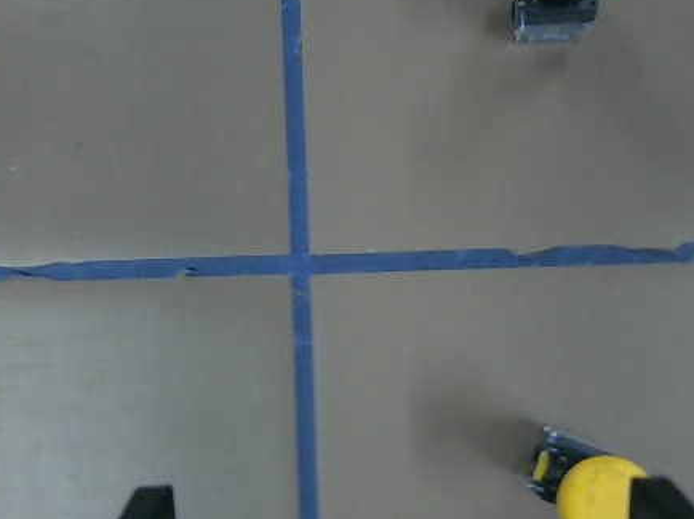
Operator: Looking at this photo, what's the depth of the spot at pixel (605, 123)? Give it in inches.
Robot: about 14.3 in
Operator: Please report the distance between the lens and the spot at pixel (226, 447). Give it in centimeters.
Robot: about 37.4 cm
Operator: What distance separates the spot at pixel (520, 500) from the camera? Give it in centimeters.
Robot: about 36.3 cm
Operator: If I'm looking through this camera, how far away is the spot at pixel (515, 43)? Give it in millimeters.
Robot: about 366 mm
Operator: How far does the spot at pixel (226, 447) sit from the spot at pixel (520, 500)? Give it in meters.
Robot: about 0.146 m
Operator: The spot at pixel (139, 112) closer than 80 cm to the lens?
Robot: yes
